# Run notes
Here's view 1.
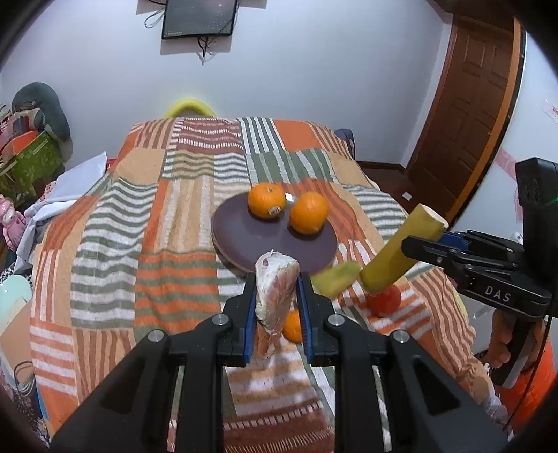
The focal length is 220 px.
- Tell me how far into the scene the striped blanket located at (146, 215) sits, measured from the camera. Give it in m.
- approx. 0.30 m
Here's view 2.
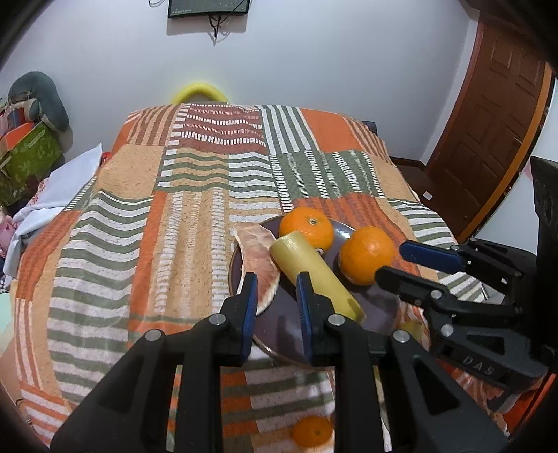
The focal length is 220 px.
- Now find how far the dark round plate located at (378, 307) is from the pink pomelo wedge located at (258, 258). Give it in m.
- approx. 0.15 m
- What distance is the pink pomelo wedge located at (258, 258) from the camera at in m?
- approx. 0.20 m
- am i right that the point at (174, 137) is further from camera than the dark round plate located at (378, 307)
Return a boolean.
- true
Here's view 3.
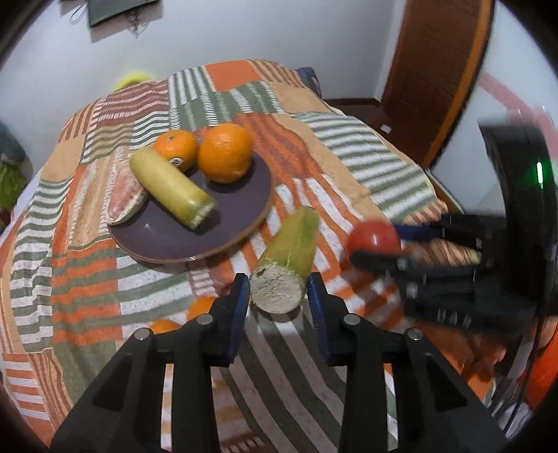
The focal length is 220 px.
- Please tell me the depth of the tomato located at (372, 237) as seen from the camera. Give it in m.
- approx. 0.15 m
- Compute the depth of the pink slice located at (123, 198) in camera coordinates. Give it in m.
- approx. 0.18 m
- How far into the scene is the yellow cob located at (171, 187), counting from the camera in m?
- approx. 0.18 m
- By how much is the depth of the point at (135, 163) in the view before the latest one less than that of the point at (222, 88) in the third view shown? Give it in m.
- 0.09 m
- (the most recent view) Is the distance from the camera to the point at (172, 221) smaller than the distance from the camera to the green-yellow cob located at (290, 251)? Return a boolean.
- false
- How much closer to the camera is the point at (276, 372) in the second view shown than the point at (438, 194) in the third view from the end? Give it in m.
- 1.45 m
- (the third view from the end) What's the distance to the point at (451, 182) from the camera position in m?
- approx. 1.45 m
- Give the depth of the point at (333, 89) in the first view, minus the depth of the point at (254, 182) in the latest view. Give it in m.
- 1.04 m
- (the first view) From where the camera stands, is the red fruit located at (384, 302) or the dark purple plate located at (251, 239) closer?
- the red fruit
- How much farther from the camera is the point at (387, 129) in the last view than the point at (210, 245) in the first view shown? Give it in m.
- 1.26 m
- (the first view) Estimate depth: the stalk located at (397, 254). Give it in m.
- approx. 0.17 m
